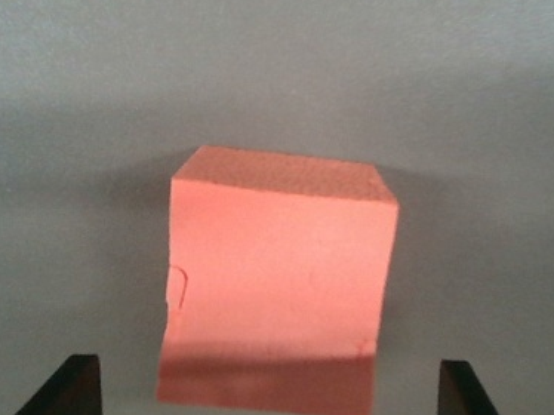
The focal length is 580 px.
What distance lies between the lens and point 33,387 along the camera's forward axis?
0.22 metres

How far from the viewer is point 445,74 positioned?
0.18m

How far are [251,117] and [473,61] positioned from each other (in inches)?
2.97

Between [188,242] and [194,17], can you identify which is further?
[194,17]

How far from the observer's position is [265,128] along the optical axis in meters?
0.19

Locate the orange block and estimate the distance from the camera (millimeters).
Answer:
(277, 286), 156 millimeters

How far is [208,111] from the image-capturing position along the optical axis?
7.47 inches

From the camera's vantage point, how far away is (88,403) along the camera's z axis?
14.8 cm

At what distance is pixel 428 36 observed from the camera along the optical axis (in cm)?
18.1

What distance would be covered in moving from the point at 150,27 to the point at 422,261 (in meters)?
0.12

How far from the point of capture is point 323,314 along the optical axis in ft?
0.52

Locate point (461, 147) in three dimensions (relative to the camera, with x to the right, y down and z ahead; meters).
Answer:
(0.062, -0.020, 0.190)

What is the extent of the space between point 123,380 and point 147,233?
2.26 inches

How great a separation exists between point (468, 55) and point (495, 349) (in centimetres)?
10.6

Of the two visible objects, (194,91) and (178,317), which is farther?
(194,91)

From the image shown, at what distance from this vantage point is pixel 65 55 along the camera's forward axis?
18.7 centimetres

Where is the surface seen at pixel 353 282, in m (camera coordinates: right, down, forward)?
(0.021, 0.020, 0.155)

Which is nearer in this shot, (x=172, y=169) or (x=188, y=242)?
(x=188, y=242)
